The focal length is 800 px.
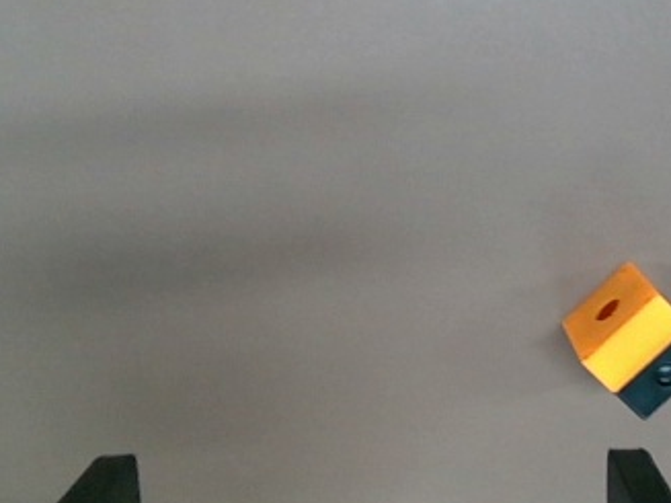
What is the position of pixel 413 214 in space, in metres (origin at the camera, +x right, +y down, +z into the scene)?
(0.059, -0.028, 0.595)

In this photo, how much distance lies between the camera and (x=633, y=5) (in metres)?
0.53

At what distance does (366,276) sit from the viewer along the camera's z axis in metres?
0.61

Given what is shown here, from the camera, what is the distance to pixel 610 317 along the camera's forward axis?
557 mm

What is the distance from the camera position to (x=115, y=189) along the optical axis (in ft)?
1.99

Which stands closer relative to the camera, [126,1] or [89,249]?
[126,1]

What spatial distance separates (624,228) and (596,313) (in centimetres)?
6.8

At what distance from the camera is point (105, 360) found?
65.0 cm

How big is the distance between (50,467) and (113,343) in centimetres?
12.2

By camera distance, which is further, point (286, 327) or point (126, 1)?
point (286, 327)

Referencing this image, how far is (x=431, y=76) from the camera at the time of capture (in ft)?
1.84

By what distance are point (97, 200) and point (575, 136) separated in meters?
0.36

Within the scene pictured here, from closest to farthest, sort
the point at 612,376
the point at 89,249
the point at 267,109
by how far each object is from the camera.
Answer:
the point at 612,376 → the point at 267,109 → the point at 89,249

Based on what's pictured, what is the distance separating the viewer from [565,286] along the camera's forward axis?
0.60 metres

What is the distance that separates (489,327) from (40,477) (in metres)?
0.38

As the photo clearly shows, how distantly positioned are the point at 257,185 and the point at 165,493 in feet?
0.89

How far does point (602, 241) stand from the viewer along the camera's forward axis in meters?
0.59

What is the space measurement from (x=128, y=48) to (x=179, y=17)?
0.142 feet

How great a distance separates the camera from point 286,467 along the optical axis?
0.67 m

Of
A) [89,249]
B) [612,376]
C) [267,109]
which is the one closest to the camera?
[612,376]

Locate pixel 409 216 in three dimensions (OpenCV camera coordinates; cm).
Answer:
(5.6, -2.7, 59.6)

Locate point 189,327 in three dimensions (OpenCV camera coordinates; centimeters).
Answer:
(-11.0, 5.7, 63.7)

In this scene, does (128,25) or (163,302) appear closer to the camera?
(128,25)
